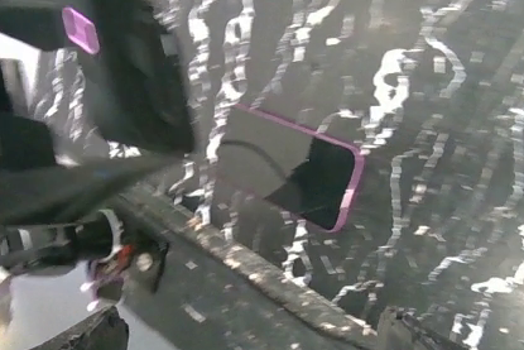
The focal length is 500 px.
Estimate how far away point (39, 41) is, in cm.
25.8
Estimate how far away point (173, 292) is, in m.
0.551
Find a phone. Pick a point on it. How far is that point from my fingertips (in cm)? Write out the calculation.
Where the fingertips would meet: pixel (250, 316), depth ≈ 14.9 cm
Phone: pixel (275, 159), depth ≈ 43.5 cm
Forward = object depth - fingertip depth = 43.5 - 14.9 = 28.6 cm
Right of the fingertips ≈ 1.9 cm
Down from the fingertips ≈ -9.9 cm
Straight-line distance = √(forward² + right² + down²) = √(28.6² + 1.9² + (-9.9)²) = 30.3 cm
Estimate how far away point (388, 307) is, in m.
0.381
